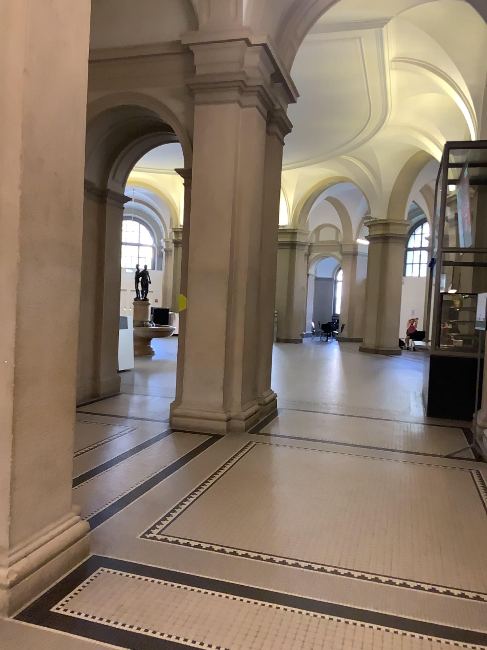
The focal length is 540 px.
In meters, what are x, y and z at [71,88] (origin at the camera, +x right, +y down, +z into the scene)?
(-0.93, -1.24, 2.92)

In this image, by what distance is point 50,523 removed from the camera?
2.99m

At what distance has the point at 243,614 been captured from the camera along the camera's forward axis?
2723 mm

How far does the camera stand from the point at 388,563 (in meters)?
3.34

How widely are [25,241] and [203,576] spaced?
207 cm

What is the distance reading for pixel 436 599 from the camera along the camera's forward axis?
296 cm

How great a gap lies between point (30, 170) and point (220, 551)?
2.48 metres

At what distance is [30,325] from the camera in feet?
9.04

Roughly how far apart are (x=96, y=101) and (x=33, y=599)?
283 cm

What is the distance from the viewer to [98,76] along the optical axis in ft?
10.8

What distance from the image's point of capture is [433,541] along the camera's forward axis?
12.2 feet

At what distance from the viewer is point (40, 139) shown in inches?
111

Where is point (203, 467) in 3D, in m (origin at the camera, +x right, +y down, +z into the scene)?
(-0.36, 1.37, 4.97)

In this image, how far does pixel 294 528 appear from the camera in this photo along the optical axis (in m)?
3.78

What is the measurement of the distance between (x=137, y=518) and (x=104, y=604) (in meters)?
1.08

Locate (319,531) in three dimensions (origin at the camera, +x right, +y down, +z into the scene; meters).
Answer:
(0.54, 1.48, 3.76)
